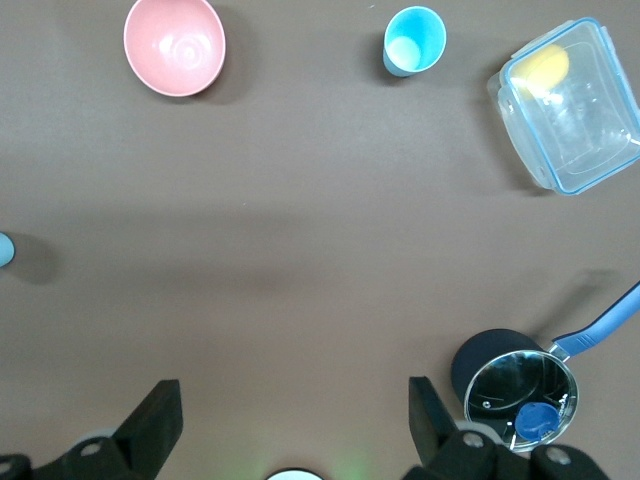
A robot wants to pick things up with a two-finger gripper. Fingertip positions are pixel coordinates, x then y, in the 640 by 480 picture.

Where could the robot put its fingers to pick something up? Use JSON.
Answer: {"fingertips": [[387, 77], [399, 60]]}

